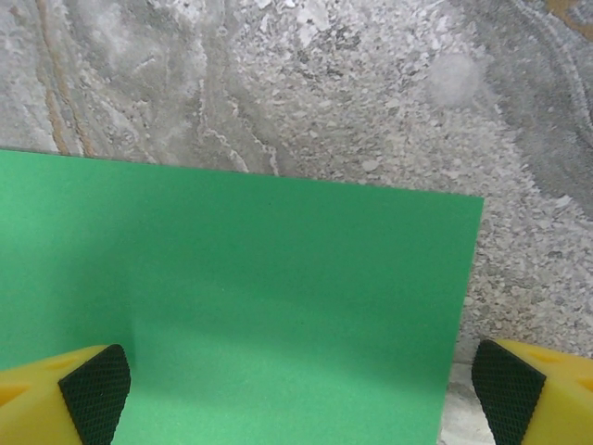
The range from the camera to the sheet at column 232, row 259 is 4 in.
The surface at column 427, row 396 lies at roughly 4 in from the camera.
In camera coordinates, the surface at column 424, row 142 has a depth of 3 in.
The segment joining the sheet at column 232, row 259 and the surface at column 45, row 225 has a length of 2 in.
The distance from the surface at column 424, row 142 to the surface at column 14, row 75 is 4 in.
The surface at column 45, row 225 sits 4 in from the camera.
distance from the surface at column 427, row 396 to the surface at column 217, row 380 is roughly 2 in
